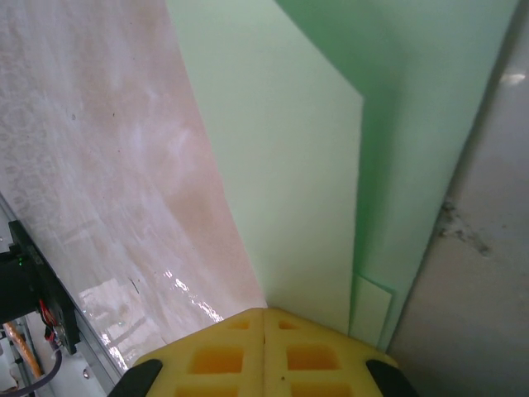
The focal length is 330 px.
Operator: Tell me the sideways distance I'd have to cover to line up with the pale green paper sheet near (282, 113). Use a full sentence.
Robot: In the left-right direction, the pale green paper sheet near (282, 113) is displaced from the claw by 0.003 m to the right.
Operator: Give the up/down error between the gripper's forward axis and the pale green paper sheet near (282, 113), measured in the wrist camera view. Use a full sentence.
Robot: Looking through the wrist camera, the vertical separation between the gripper's forward line and the pale green paper sheet near (282, 113) is 0.059 m up.
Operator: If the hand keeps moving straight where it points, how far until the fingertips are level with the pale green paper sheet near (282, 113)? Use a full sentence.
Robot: The fingertips would come level with the pale green paper sheet near (282, 113) after a forward move of 0.005 m.
